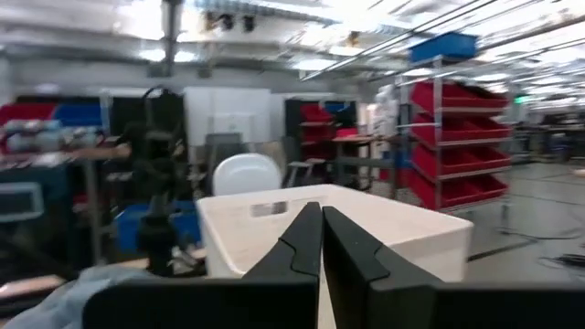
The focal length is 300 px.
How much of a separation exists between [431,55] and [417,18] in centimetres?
260.6

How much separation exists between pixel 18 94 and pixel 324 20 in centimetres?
503.7

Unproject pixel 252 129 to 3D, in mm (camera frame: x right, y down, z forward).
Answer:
(-782, -694, 5590)

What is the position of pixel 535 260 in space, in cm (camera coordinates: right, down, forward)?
(192.6, 75.1, 234.4)

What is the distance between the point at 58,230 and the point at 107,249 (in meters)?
0.43

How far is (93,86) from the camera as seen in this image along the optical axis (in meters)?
5.06

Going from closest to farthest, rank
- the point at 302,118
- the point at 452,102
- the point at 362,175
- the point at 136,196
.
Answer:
the point at 136,196 < the point at 452,102 < the point at 362,175 < the point at 302,118

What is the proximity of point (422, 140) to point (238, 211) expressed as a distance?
9.681ft

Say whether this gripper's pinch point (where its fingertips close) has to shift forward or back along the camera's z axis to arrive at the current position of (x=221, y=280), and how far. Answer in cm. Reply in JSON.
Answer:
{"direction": "back", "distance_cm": 7.3}

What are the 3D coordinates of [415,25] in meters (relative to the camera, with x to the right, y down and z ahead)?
(2.078, -2.419, 5.046)

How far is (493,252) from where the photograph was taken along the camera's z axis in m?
2.50

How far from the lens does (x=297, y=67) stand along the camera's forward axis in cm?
612.8

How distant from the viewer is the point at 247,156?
1.96m

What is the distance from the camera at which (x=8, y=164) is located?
227.3cm

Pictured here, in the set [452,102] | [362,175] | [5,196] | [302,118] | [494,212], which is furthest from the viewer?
[302,118]

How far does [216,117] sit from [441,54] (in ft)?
12.43

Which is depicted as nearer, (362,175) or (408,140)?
(408,140)

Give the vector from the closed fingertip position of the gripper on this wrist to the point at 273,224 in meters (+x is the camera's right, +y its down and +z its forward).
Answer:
(-0.052, 0.100, 0.494)

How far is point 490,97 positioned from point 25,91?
661.6 centimetres

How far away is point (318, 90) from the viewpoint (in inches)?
245.31

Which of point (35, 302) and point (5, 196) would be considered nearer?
point (35, 302)

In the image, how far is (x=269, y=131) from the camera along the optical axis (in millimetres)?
5713

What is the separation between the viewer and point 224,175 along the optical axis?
75.38 inches

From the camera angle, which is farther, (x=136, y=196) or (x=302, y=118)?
(x=302, y=118)

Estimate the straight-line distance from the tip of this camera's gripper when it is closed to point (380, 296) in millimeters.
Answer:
56

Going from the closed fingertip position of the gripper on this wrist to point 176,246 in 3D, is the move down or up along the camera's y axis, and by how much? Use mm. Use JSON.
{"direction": "down", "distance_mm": 180}

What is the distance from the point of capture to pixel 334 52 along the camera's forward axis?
588.5cm
